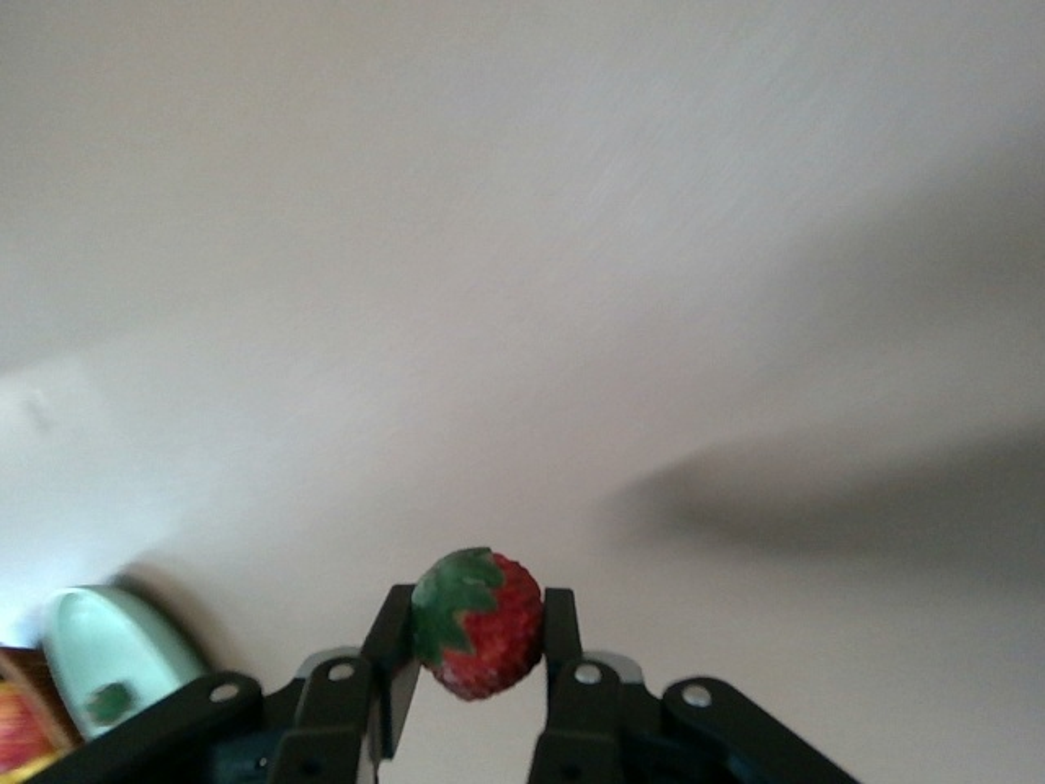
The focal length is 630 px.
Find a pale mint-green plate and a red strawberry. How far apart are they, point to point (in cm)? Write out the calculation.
Pale mint-green plate: at (106, 637), depth ≈ 43.7 cm
Red strawberry: at (477, 613), depth ≈ 13.5 cm
Offset in the image plane ≈ 30.8 cm
Depth offset = 43.7 - 13.5 = 30.2 cm
Straight-line distance = √(offset in the image plane² + depth offset²) = √(30.8² + 30.2²) = 43.1 cm
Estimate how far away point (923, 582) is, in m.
0.174
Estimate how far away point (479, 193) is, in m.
0.207
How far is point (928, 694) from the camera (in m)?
0.183
